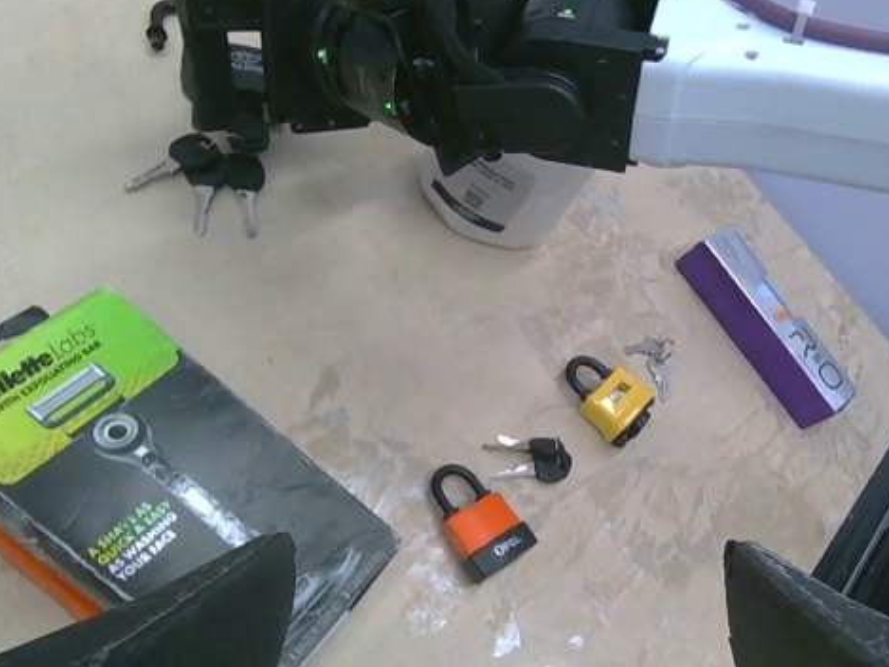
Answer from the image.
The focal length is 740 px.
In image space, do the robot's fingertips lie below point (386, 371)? yes
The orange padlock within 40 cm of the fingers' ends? yes
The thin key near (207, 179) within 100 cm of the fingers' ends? yes
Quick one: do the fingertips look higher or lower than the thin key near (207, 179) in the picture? lower
